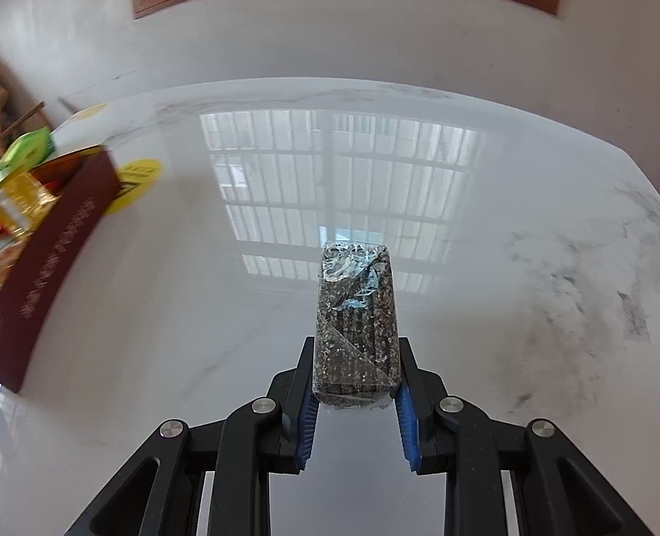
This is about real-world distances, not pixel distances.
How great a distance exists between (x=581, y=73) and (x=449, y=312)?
1159 millimetres

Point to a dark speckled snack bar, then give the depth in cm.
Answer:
(357, 308), 10.3 cm

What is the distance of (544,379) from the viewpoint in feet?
0.425

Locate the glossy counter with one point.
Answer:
(508, 278)

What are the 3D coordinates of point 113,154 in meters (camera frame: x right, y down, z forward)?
(-0.292, -0.148, 0.319)

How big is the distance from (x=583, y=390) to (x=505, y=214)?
145 mm

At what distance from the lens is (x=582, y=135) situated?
33.7 cm

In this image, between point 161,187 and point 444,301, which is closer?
point 444,301

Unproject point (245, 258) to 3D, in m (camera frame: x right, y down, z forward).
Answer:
(-0.054, -0.006, 0.192)

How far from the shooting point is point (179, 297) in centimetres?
17.5

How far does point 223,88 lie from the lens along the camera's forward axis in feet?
1.419

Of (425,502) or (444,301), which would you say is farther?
(444,301)

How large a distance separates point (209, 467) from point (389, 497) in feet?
0.266

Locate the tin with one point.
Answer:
(50,258)

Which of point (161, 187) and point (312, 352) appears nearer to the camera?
point (312, 352)

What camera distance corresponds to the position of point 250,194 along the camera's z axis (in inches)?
9.25

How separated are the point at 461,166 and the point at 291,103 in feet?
0.766

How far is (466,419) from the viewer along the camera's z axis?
6.8cm

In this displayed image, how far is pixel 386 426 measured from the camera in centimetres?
12.5

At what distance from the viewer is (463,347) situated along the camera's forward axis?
0.482ft
